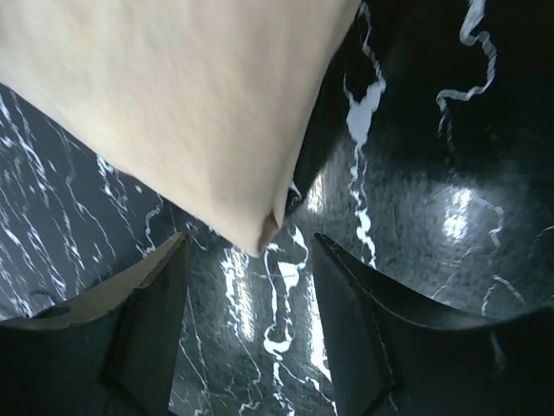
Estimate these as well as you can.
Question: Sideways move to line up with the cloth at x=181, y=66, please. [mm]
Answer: 30 mm to the left

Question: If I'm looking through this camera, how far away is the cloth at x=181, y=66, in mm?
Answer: ~164 mm

